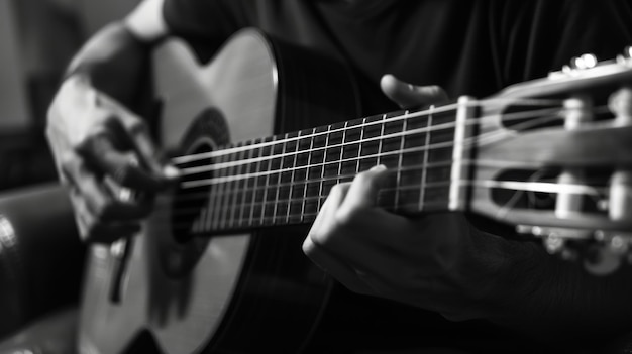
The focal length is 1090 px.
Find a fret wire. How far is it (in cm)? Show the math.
Position in the image: (425, 161)
Opposite edges: (421, 209), (431, 105)
Apparent size = sqrt((431 - 421)^2 + (209 - 105)^2) = 104 px
Physical size: about 5.3 cm
Depth = focal length * physical size / apparent size = 1090 * 5.3 / 104 = 55.5 cm
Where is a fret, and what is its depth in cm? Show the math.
Position in the image: (412, 162)
Opposite edges: (406, 213), (415, 112)
Apparent size = sqrt((415 - 406)^2 + (213 - 112)^2) = 101 px
Physical size: about 5.3 cm
Depth = focal length * physical size / apparent size = 1090 * 5.3 / 101 = 57.2 cm
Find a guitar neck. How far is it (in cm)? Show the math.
Position in the image: (326, 164)
Opposite edges: (183, 195), (461, 146)
Apparent size = sqrt((461 - 183)^2 + (195 - 146)^2) = 282 px
Physical size: about 16.5 cm
Depth = focal length * physical size / apparent size = 1090 * 16.5 / 282 = 63.8 cm
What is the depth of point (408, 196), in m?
0.56
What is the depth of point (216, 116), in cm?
84.2
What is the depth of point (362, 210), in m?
0.56
